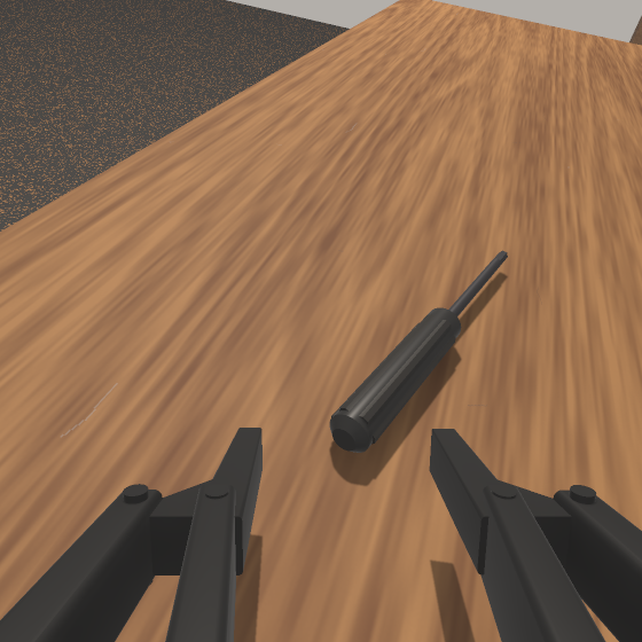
how much further forward from the fingertips to the screwdriver
(Unit: millimeters)
37 mm.
Gripper aimed at the screwdriver, within 40 mm?
Yes.
From the tips of the fingers, how far is it to point (543, 208) (millimeters)?
243 mm.
pointing line of jaws within 33 mm of point (565, 476)
No.
How much distance separates the camera from point (318, 318) (millimeters)?
212 mm.
Along the gripper's axis, how far is point (565, 476) ahead of the jaws (millimeters)?
25 mm.
